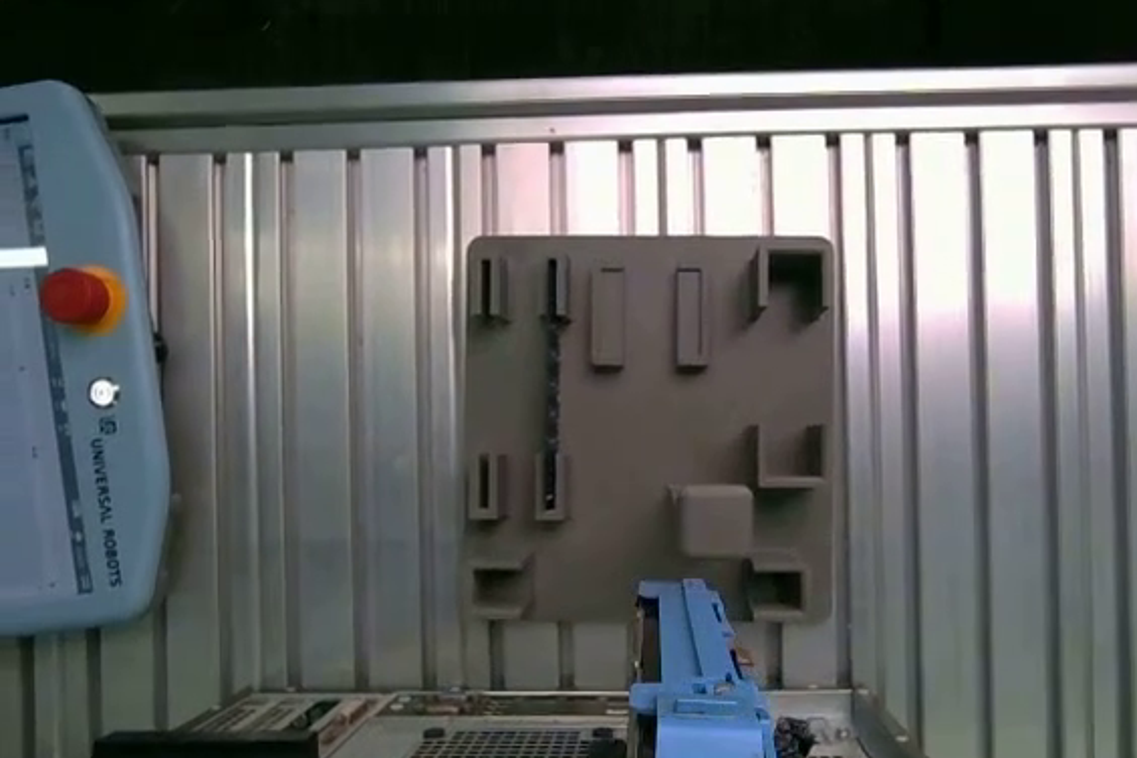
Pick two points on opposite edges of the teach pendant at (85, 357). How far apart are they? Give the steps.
Actual size ≈ 28.5 cm
Endpoints: (85, 95), (85, 627)
Apparent size = 627 - 95 = 532 px
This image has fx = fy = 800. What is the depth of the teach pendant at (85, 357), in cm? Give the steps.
Depth = focal length * actual size / apparent size = 800 * 28.5 / 532 = 42.9 cm
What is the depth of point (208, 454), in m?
0.46
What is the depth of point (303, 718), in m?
0.40
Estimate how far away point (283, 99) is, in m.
0.46
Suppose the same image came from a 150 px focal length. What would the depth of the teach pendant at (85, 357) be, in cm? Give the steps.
Depth = focal length * actual size / apparent size = 150 * 28.5 / 532 = 8.0 cm
